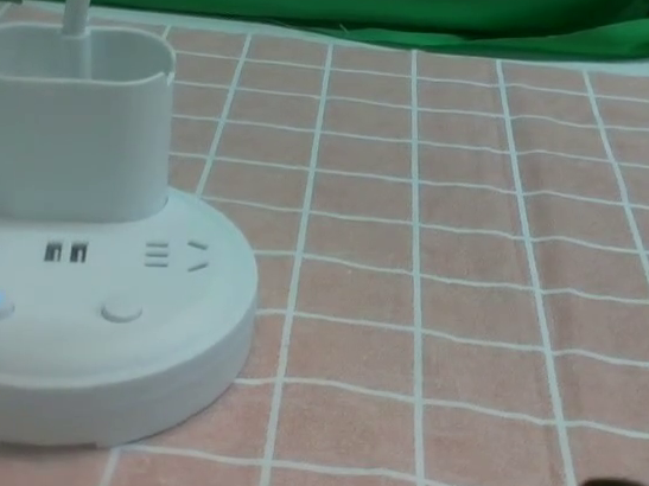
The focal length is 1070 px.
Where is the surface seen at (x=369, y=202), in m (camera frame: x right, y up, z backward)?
(0.020, 0.018, -0.483)

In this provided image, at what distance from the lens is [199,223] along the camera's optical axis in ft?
1.301

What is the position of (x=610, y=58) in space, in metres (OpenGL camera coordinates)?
(0.168, 0.109, -0.653)

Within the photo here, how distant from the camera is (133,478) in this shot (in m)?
0.325

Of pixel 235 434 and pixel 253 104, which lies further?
pixel 253 104

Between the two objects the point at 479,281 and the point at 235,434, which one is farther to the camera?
the point at 479,281

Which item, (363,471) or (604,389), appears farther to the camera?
(604,389)

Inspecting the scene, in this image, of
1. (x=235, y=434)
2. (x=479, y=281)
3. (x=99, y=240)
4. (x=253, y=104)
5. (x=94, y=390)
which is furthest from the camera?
(x=253, y=104)

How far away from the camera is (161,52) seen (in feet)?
1.236

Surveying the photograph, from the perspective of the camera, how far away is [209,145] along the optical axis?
1.676 feet

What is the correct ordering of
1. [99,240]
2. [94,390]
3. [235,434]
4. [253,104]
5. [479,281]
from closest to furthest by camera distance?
[94,390] → [235,434] → [99,240] → [479,281] → [253,104]

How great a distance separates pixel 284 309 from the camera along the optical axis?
0.407 metres

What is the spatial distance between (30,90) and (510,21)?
37.2 cm

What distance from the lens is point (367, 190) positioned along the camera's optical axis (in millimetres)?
491

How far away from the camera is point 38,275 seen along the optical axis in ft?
1.167

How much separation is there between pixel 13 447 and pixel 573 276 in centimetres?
23.8

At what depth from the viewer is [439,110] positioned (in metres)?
0.570

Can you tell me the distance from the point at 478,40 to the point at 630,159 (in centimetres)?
14.7

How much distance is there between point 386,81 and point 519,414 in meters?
0.268

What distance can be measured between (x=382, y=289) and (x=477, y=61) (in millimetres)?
246

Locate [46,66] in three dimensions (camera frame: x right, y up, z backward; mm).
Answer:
(-99, 63, -381)

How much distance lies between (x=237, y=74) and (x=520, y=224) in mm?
185

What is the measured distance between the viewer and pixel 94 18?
2.068ft
